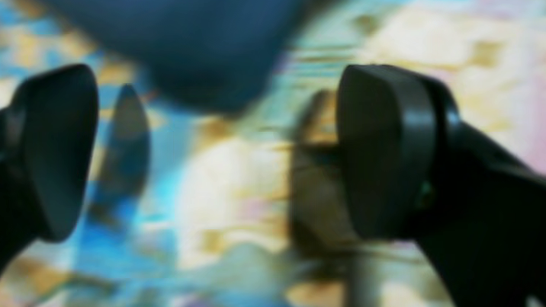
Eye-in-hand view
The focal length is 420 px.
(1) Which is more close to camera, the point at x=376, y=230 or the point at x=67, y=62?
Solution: The nearer one is the point at x=376, y=230.
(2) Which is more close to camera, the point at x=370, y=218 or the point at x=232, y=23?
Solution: The nearer one is the point at x=370, y=218.
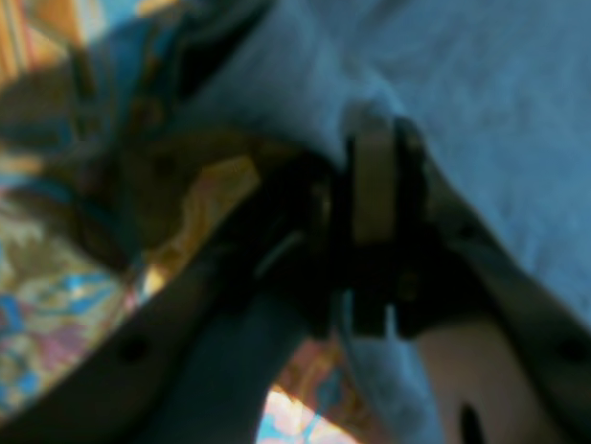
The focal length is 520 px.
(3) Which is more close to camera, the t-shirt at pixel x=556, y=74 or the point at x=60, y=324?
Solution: The nearer one is the point at x=60, y=324.
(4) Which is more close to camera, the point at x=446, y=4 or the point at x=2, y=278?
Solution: The nearer one is the point at x=2, y=278.
